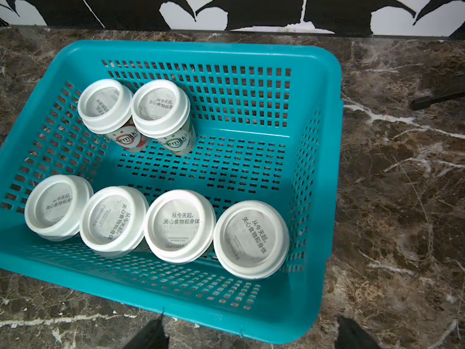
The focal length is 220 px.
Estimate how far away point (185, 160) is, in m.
0.332
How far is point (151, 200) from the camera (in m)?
0.319
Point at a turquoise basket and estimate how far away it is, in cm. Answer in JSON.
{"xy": [202, 50], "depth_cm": 25.4}
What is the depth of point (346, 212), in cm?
28.2
